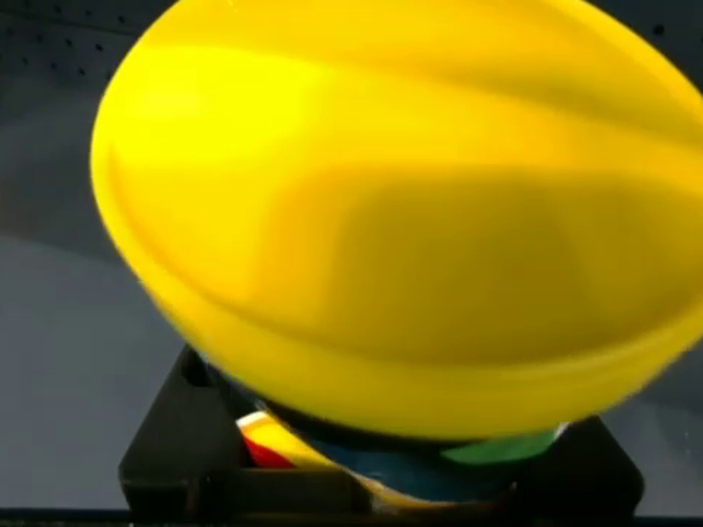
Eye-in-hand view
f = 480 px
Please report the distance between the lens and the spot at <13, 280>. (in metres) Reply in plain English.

The depth at the spot at <13, 280> is 0.268 m.

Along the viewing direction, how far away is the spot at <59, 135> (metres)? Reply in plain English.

The depth of the spot at <59, 135> is 0.341 m.

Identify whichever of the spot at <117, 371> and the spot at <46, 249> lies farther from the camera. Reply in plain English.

In this photo, of the spot at <117, 371> and the spot at <46, 249>, the more distant one is the spot at <46, 249>.

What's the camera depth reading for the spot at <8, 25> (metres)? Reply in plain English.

The spot at <8, 25> lies at roughly 0.343 m from the camera.

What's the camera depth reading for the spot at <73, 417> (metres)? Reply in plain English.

The camera is separated from the spot at <73, 417> by 0.228 m.

